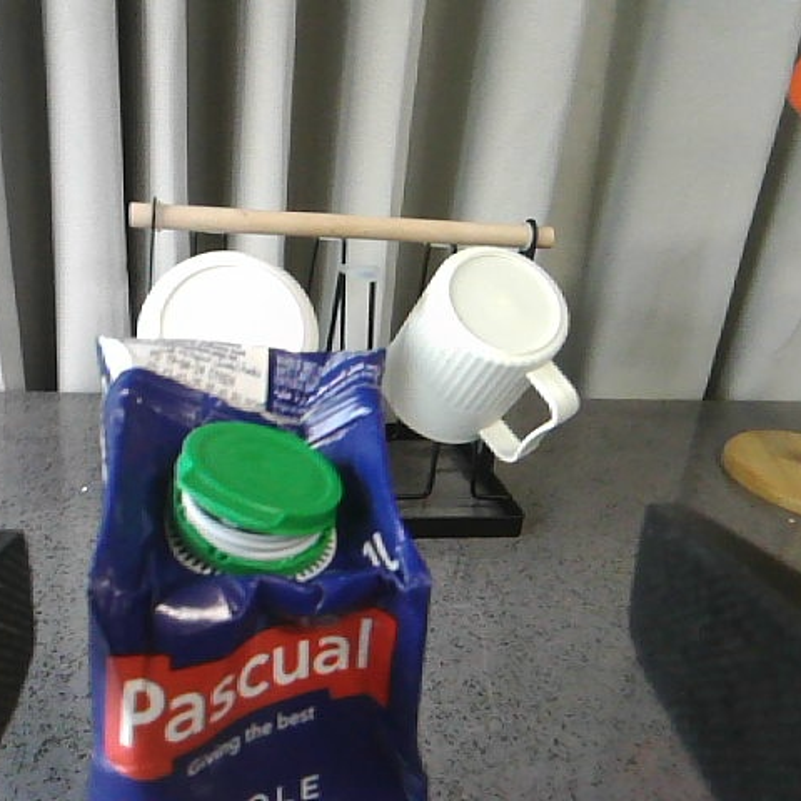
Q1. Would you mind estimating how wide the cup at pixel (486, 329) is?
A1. 9.9 cm

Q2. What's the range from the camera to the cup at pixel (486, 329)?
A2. 41.7 cm

